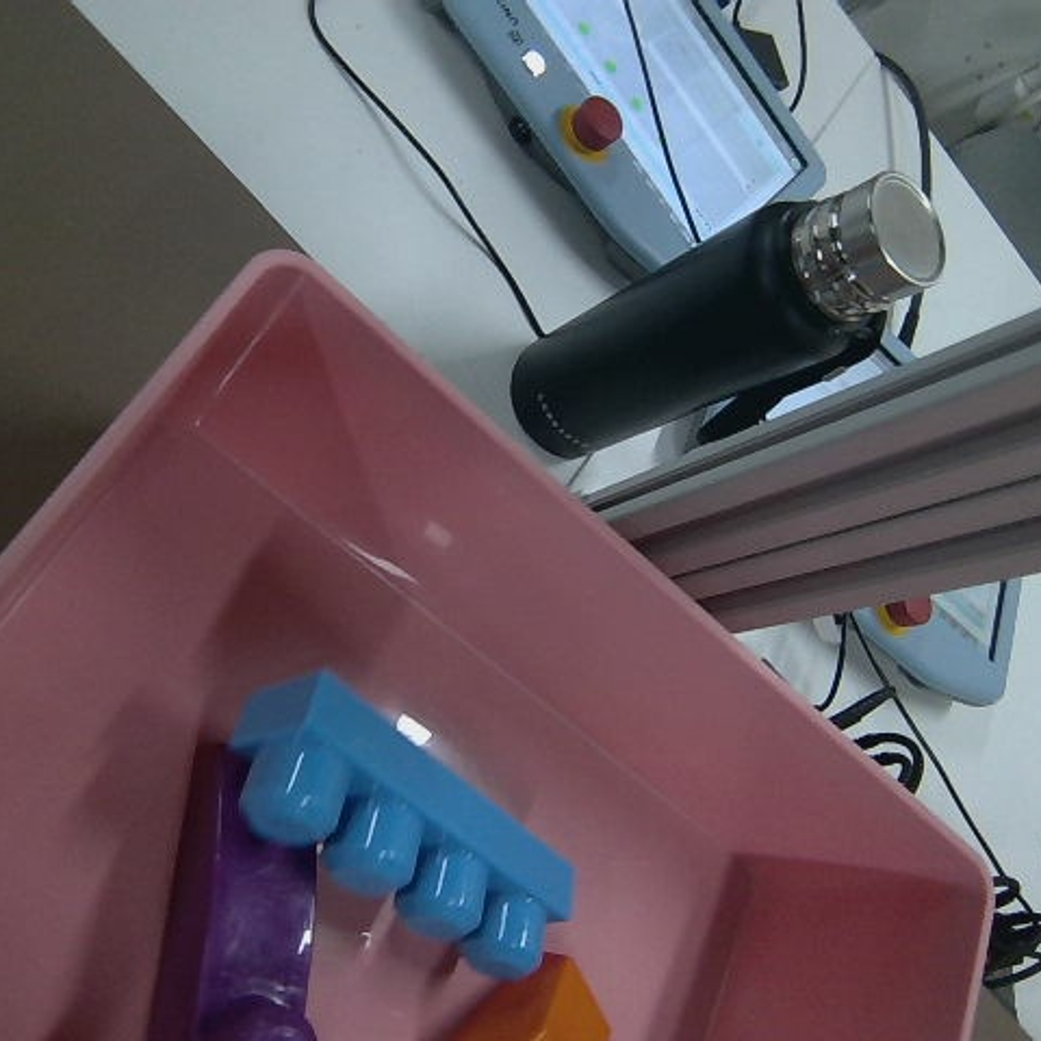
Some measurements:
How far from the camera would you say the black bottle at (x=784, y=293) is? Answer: That's 42 centimeters.
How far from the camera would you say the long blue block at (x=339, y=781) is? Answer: That's 29 centimeters.
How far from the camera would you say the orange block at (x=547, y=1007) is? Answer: That's 33 centimeters.
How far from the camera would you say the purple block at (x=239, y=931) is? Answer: That's 27 centimeters.
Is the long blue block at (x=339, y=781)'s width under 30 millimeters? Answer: No.
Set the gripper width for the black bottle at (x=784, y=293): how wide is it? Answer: The black bottle at (x=784, y=293): about 7 centimeters.
